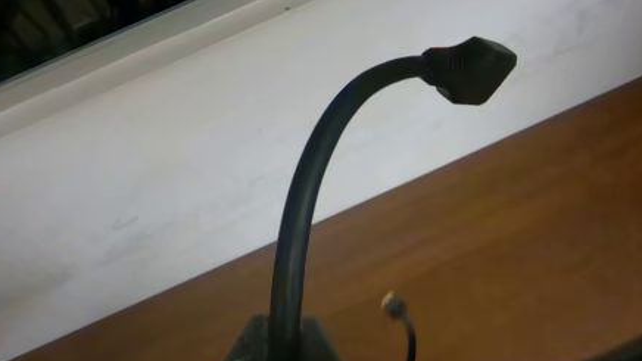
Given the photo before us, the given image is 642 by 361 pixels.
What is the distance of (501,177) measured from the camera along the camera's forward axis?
74.6cm

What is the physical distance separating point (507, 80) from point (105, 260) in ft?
2.035

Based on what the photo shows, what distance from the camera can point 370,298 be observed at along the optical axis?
2.189 feet

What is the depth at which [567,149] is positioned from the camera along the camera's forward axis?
2.475 feet

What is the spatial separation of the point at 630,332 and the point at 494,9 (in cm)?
41.3

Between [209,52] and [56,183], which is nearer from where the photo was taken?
[209,52]

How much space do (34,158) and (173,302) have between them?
32.3 cm

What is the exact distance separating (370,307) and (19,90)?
19.52 inches

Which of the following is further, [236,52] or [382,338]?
[382,338]

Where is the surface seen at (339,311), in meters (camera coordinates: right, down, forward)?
(0.024, 0.180, 0.664)

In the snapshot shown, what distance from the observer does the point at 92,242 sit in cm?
61.3

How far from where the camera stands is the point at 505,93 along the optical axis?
714 mm

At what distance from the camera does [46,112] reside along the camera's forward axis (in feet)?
1.544

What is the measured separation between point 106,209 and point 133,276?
14.8cm

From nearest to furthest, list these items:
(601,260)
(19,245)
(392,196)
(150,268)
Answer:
1. (19,245)
2. (601,260)
3. (150,268)
4. (392,196)

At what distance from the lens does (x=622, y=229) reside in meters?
0.657

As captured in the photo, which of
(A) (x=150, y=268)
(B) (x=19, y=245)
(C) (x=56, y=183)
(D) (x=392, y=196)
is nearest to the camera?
(C) (x=56, y=183)

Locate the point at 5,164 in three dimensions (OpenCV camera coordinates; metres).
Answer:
(-0.338, -0.017, 0.488)

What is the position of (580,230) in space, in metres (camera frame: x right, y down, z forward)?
(0.350, 0.068, 0.667)

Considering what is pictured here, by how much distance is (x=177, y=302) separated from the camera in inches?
28.49

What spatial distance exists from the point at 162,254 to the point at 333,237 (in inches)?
10.03

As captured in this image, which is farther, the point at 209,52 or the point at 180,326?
the point at 180,326

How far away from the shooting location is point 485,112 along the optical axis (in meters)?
0.729
